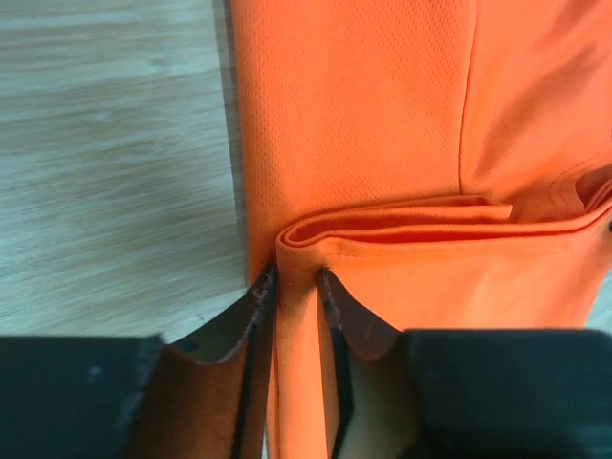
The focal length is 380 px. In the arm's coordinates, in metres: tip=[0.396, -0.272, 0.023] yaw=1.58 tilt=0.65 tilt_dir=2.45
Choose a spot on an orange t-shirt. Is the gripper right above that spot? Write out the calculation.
Orange t-shirt: pixel (426, 138)
Where the gripper would land: (298, 277)
Offset right in the image ≈ 0.052 m
Offset up in the image ≈ 0.052 m
Image right, in the arm's axes = (cos(yaw), sin(yaw)) = (cos(1.58), sin(1.58)) = (-0.009, 1.000)
Image up, in the arm's axes = (-sin(yaw), cos(yaw)) = (-1.000, -0.009)
Move = offset right · image right + offset up · image up = 0.052 · (-0.009, 1.000) + 0.052 · (-1.000, -0.009) = (-0.052, 0.052) m
Goal = tip + move = (0.396, -0.272) + (-0.052, 0.052) = (0.344, -0.220) m
Length of the move = √((-0.052)² + 0.052²) = 0.074 m
Lined up (within 0.02 m)? 0.074 ≥ 0.02, so no
